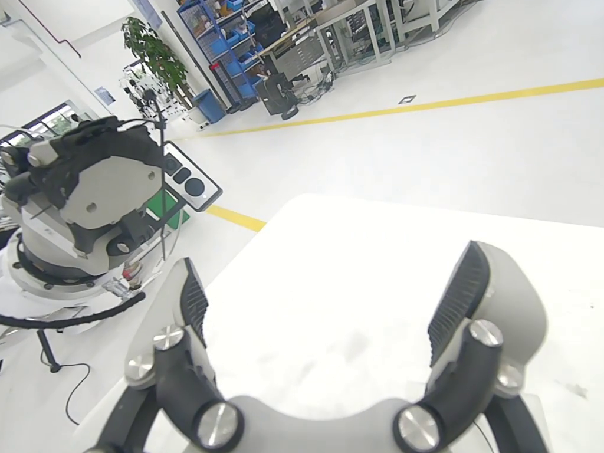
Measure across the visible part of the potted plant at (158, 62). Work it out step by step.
Real size ≈ 49.0 cm
Endpoints: (150, 71), (172, 50)
Size in pixels = sqrt((172 - 150)^2 + (71 - 50)^2) = 30 px
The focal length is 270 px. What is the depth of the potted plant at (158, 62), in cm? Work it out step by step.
Depth = focal length * real size / size in pixels = 270 * 49.0 / 30 = 441.0 cm
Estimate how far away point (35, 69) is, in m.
4.40
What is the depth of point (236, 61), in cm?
411.2
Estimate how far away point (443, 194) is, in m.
1.36
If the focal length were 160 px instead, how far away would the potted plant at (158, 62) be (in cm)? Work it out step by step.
Depth = focal length * real size / size in pixels = 160 * 49.0 / 30 = 261.3 cm
